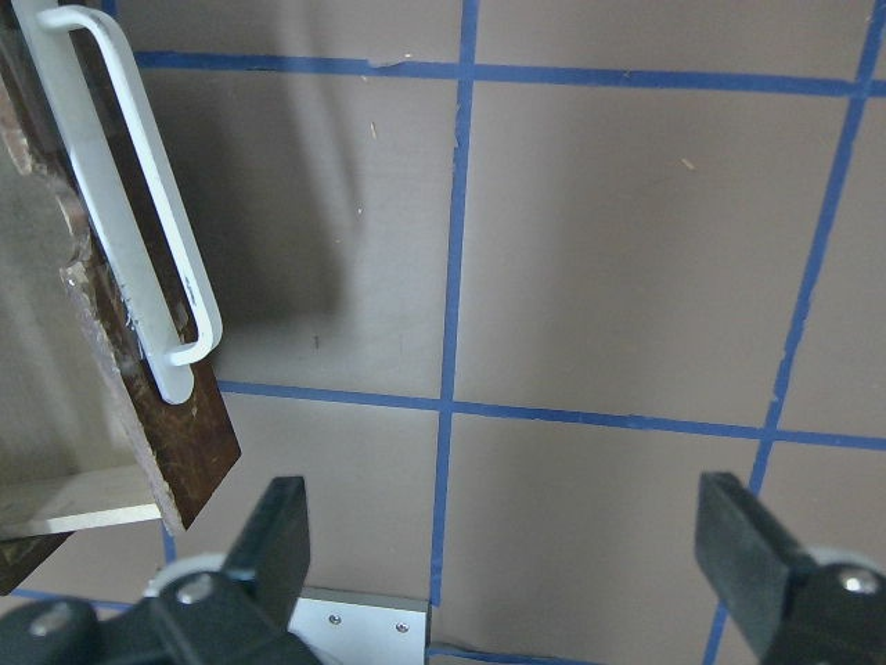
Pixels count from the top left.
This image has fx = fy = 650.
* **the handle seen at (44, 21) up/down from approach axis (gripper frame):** Up 6 inches
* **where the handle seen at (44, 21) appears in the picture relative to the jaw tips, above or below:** Above
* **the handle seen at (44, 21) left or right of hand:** Left
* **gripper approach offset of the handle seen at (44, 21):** 6 inches
